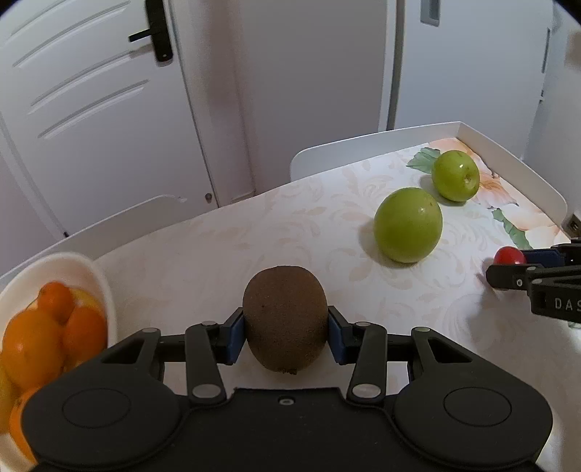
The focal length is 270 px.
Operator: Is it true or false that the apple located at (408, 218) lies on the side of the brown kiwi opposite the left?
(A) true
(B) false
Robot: (A)
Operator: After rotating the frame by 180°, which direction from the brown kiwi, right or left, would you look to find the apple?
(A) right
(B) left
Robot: (B)
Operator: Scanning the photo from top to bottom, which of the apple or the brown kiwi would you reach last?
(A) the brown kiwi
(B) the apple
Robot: (A)
